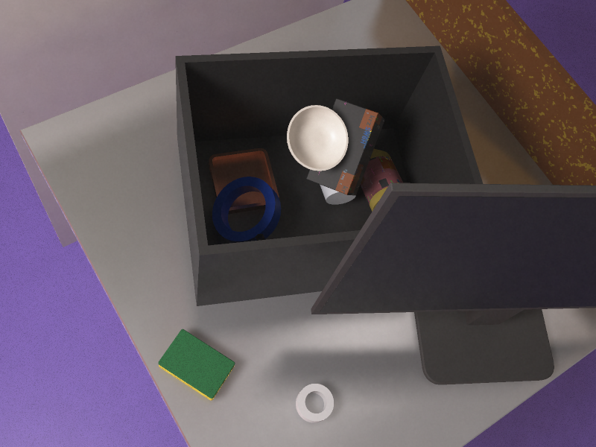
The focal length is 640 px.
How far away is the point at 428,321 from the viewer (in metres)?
1.027

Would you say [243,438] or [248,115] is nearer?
[243,438]

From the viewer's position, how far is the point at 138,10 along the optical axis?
1.177 meters

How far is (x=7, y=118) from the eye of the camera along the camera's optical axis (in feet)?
4.024

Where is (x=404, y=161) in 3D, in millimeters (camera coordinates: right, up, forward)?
(188, 110, 1135)

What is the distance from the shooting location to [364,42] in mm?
1248

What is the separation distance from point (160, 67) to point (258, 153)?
1.309ft

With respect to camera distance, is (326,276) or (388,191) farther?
(326,276)

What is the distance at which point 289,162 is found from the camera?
111.2 cm

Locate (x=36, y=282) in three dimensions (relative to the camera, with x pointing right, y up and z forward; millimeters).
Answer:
(-719, -163, 1772)

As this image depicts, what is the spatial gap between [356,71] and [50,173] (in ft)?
1.687

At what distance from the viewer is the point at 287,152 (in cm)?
111.9

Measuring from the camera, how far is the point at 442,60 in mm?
975

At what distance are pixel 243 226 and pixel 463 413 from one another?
45.1 cm

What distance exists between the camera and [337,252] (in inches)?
34.20

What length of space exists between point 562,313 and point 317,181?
0.479 metres

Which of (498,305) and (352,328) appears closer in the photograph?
(498,305)
